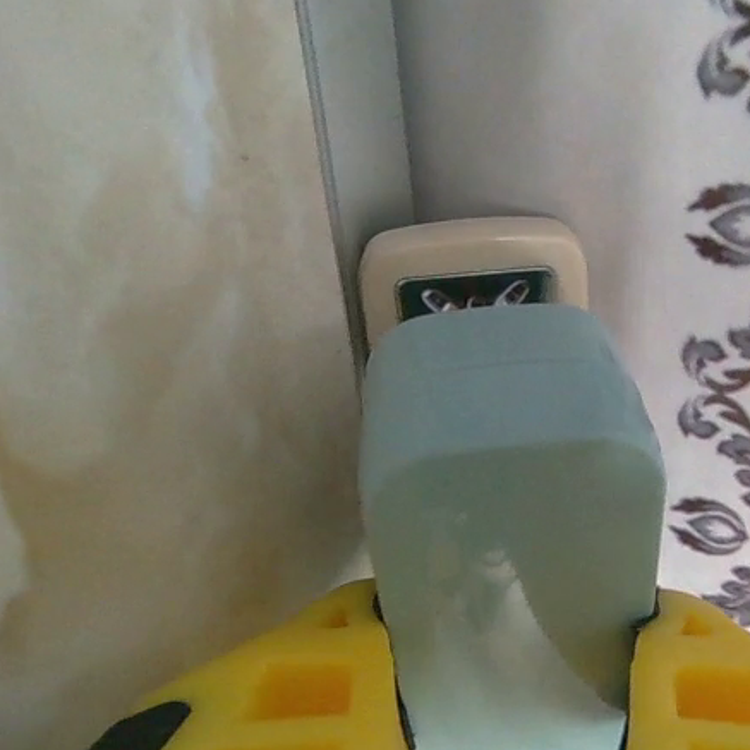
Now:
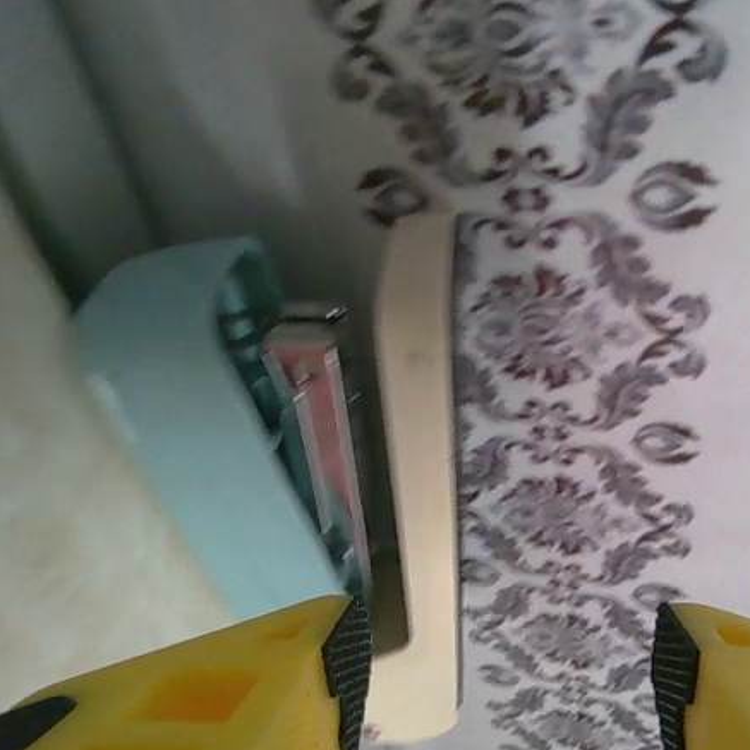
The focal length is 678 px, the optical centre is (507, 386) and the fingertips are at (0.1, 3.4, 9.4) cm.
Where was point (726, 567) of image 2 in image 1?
out of view
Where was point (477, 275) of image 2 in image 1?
out of view
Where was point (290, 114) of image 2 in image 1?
[630, 107]
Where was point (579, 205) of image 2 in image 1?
out of view
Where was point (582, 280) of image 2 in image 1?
out of view
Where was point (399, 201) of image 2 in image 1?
[742, 229]
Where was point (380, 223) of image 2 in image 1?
[705, 256]
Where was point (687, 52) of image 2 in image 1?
out of view
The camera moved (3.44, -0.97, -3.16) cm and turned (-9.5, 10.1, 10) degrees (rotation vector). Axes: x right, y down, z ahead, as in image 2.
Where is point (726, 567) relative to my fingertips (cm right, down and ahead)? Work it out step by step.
Same point in image 1: out of view, so can't triangulate
Depth ~ 17.8 cm
Right of the camera = (x - centre x) * depth / focal length = (726 - 507) * 17.8 / 678 = 5.7 cm
Down from the camera = (y - centre y) * depth / focal length = (567 - 386) * 17.8 / 678 = 4.8 cm
From the fingertips = (right, down, depth) - fingertips = (5.7, 4.8, 17.8) - (0.1, 3.4, 9.4) = (5.6, 1.4, 8.4) cm
Between the fingers? no
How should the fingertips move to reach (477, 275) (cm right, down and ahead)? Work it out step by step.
Same point in image 1: out of view, so can't triangulate
Depth ~ 14.4 cm
Right of the camera = (x - centre x) * depth / focal length = (477 - 507) * 14.4 / 678 = -0.6 cm
Down from the camera = (y - centre y) * depth / focal length = (275 - 386) * 14.4 / 678 = -2.4 cm
From the fingertips = (right, down, depth) - fingertips = (-0.6, -2.4, 14.4) - (0.1, 3.4, 9.4) = (-0.7, -5.8, 5.0) cm
Between the fingers? no
